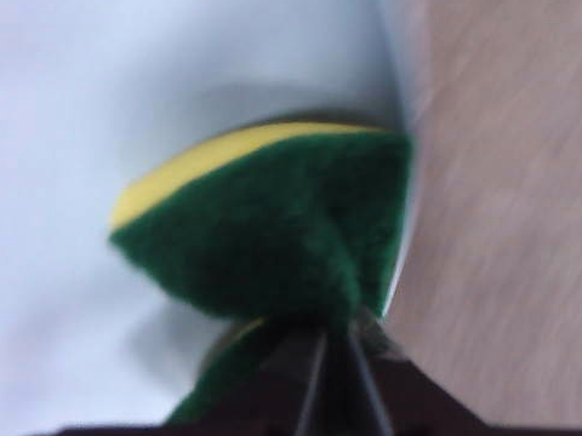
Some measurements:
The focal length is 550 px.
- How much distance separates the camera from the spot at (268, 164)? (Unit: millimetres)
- Around 154 mm
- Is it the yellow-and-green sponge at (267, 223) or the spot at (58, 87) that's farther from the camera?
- The spot at (58, 87)
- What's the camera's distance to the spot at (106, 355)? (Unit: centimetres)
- Around 22 cm
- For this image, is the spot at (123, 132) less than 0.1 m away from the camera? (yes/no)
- No
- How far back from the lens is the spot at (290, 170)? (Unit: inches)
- Around 6 in
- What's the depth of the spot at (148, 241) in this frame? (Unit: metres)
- Around 0.20 m
